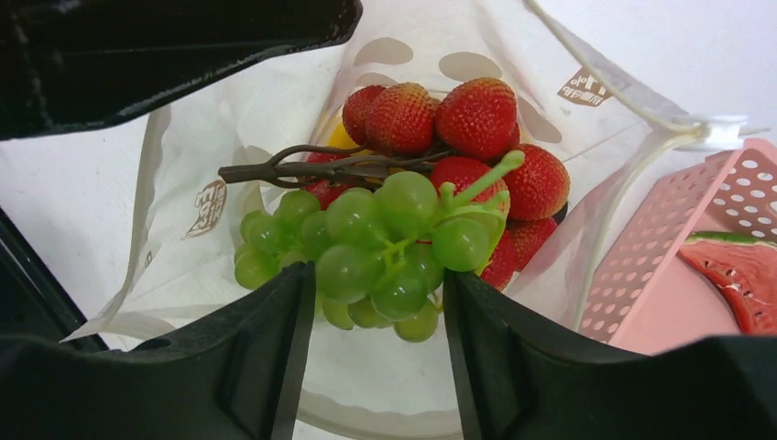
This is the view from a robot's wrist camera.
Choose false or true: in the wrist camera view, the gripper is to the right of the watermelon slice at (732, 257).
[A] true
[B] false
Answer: B
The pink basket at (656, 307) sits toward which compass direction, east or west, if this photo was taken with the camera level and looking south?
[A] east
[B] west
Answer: B
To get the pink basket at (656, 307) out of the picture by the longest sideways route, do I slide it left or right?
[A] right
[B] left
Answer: B
